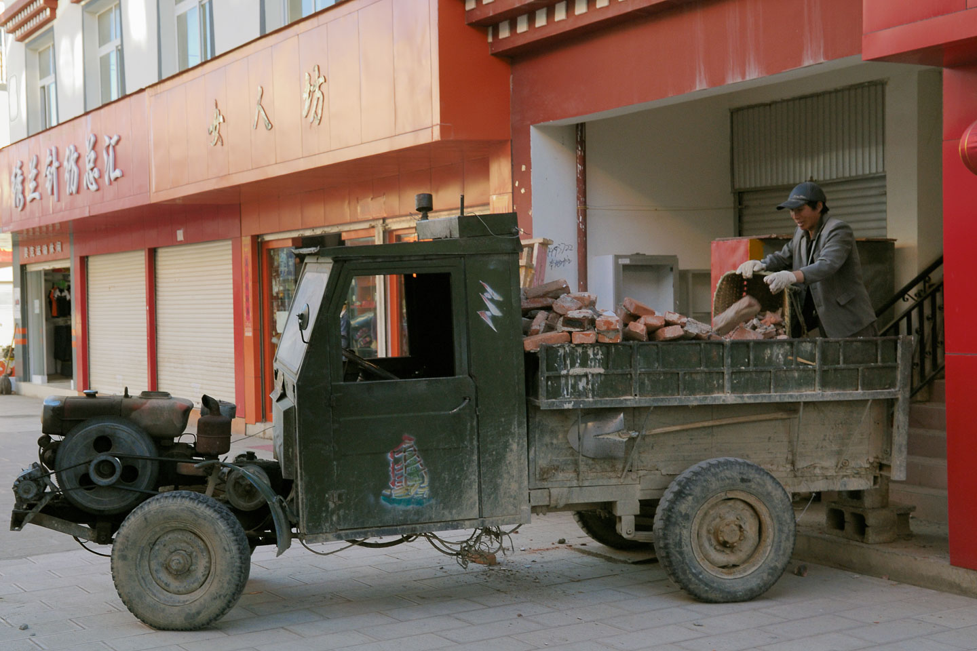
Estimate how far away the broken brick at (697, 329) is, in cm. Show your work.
Opposite edges: (683, 328), (711, 328)
Actual span ≈ 16.8 cm
Apparent span = 711 − 683 = 28 px
Focal length ≈ 1000 px
Distance from the camera = focal length × actual span / apparent span = 1000 × 16.8 / 28 = 600.0 cm
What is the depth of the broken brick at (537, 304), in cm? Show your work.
Opposite edges: (521, 303), (554, 301)
Actual span ≈ 20.3 cm
Apparent span = √((554 − 521)² + (303 − 301)²) = 33 px
Distance from the camera = focal length × actual span / apparent span = 1000 × 20.3 / 33 = 615.2 cm
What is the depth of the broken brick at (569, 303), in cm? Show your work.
Opposite edges: (553, 311), (579, 301)
Actual span ≈ 16.8 cm
Apparent span = √((579 − 553)² + (311 − 301)²) = 28 px
Distance from the camera = focal length × actual span / apparent span = 1000 × 16.8 / 28 = 600.0 cm
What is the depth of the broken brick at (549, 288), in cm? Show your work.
Opposite edges: (525, 297), (569, 285)
Actual span ≈ 28.4 cm
Apparent span = √((569 − 525)² + (297 − 285)²) = 46 px
Distance from the camera = focal length × actual span / apparent span = 1000 × 28.4 / 46 = 617.4 cm
